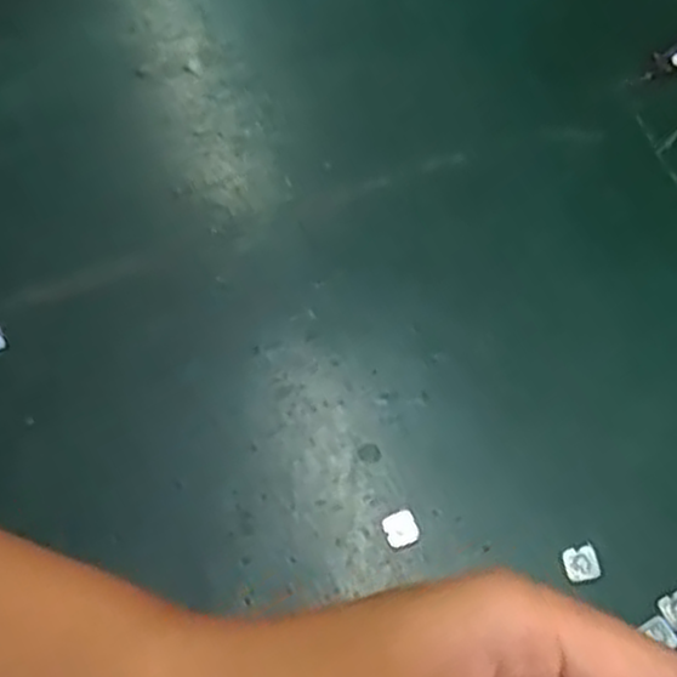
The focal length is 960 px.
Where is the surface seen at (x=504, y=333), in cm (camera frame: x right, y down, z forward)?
(5.8, -0.2, 33.8)

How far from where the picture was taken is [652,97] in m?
0.383

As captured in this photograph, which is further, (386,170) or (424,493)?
(386,170)

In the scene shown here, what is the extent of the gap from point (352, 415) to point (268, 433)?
2.9 cm

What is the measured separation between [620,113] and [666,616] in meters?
0.195

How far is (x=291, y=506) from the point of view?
313 millimetres

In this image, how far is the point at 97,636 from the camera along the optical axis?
23.6 cm

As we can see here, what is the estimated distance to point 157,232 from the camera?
14.40 inches

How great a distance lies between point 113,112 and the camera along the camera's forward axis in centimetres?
39.4

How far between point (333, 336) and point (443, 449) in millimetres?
57

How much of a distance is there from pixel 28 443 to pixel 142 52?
0.179 meters

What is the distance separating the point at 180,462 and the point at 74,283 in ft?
0.276

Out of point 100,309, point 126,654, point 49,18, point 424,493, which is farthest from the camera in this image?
point 49,18

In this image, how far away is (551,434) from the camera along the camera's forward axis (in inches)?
12.55

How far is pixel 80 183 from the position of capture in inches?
14.94

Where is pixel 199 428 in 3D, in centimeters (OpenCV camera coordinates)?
(-4.8, 3.1, 33.2)

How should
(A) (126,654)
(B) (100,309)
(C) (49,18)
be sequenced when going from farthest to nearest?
1. (C) (49,18)
2. (B) (100,309)
3. (A) (126,654)

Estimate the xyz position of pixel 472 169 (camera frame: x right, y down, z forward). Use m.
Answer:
(0.052, -0.066, 0.369)

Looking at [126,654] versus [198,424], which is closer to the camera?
[126,654]

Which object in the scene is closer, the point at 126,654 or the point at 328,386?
the point at 126,654

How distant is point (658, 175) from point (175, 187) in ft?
0.612

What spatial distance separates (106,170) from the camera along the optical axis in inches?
14.97

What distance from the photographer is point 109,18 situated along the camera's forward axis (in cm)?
41.5
